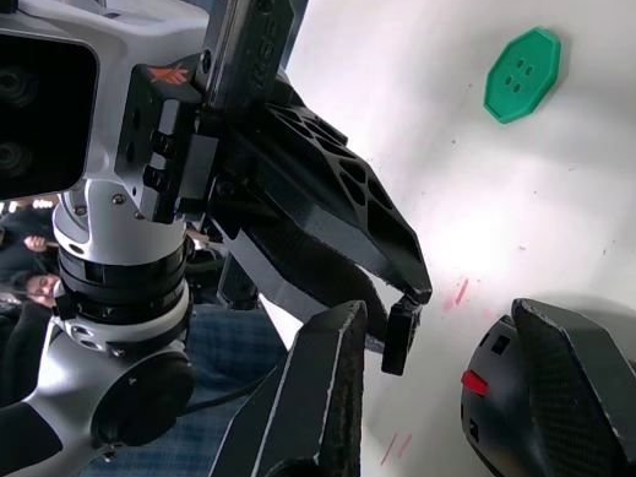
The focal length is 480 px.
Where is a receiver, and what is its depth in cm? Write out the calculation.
Location: (400, 337)
Opposite edges: (392, 373), (408, 299)
Span in the image = sqrt((408 - 392)^2 + (373 - 299)^2) = 76 px
Actual span ≈ 1.7 cm
Distance = focal length * actual span / span in the image = 480 * 1.7 / 76 = 10.7 cm
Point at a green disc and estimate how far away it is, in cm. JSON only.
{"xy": [523, 75], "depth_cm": 23.6}
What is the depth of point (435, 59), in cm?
31.9
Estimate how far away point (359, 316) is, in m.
0.092
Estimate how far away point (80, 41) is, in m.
0.114
